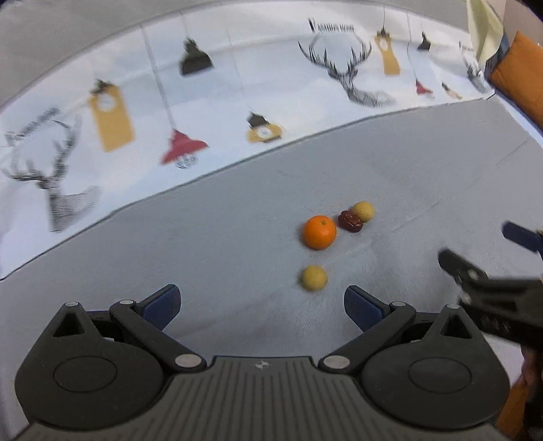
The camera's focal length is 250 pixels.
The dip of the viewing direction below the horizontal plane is 56 deg.
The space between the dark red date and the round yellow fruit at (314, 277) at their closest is 66 mm.
